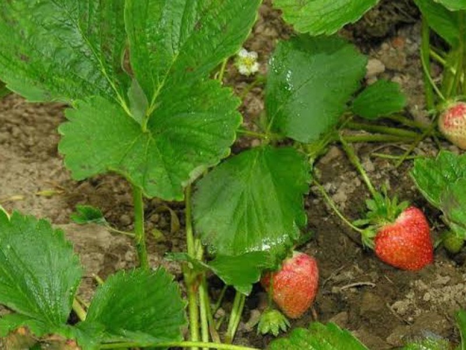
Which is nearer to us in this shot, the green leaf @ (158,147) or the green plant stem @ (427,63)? green leaf
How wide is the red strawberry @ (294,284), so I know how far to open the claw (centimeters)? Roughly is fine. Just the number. 3
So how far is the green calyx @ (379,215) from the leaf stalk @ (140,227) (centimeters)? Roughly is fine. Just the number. 14
